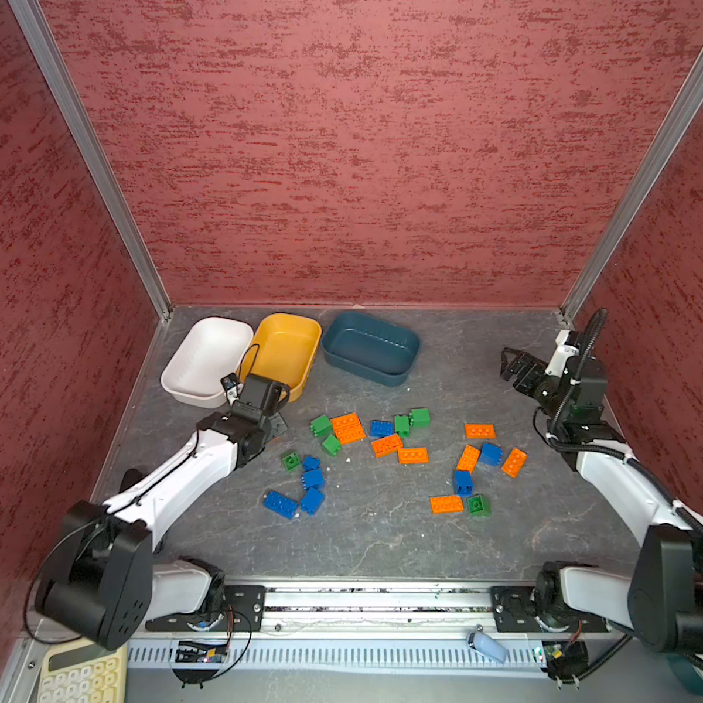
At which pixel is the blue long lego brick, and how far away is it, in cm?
(276, 502), 86.6 cm
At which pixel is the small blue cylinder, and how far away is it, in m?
(484, 644), 0.697 m
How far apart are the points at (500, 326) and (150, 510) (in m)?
1.017
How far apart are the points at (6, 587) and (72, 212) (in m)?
0.697
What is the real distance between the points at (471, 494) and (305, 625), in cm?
40.8
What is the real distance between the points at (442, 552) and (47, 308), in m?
0.885
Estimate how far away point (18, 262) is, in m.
0.723
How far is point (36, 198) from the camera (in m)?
0.766
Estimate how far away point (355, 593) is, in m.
0.790
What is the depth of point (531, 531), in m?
0.850
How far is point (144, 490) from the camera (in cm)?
48.2
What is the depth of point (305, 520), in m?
0.864
